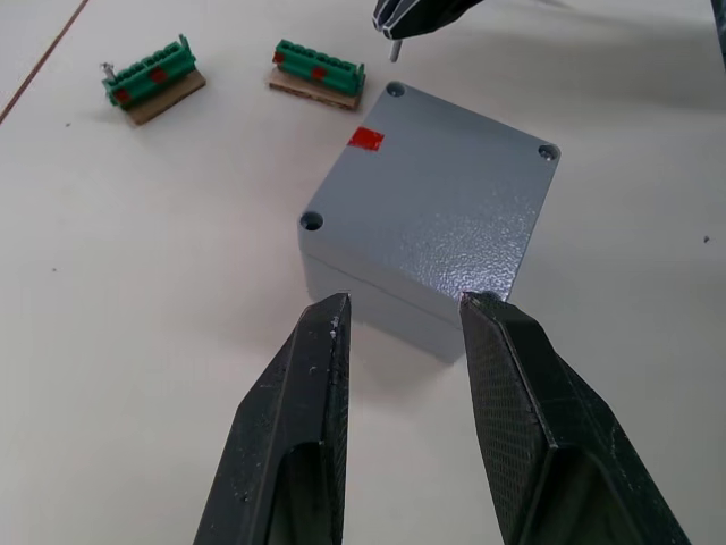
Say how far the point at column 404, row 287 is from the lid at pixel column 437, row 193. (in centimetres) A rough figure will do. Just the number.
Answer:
4
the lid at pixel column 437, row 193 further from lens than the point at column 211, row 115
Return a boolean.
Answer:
false
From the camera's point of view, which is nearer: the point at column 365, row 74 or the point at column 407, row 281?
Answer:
point at column 407, row 281
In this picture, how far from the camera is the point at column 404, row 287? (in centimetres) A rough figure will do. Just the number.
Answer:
15
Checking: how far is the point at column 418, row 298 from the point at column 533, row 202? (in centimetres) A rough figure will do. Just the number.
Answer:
5
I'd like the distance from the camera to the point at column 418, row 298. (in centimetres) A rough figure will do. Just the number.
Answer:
15
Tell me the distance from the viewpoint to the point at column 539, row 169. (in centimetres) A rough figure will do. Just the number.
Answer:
16
